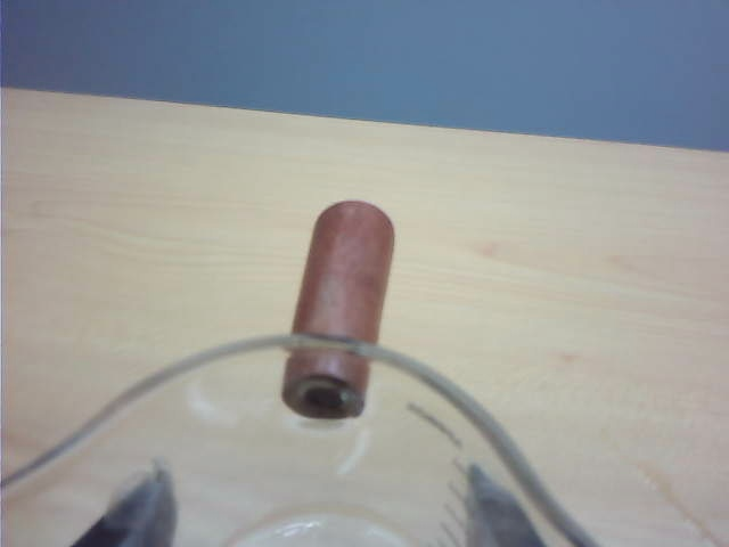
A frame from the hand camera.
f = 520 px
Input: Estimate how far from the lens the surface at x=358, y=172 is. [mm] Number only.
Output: 358
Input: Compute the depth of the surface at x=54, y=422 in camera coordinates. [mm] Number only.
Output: 175
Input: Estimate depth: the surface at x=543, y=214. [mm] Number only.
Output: 318
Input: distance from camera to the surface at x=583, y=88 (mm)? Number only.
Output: 413
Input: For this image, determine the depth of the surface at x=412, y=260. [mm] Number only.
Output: 268
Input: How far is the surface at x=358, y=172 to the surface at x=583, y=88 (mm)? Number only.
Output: 201
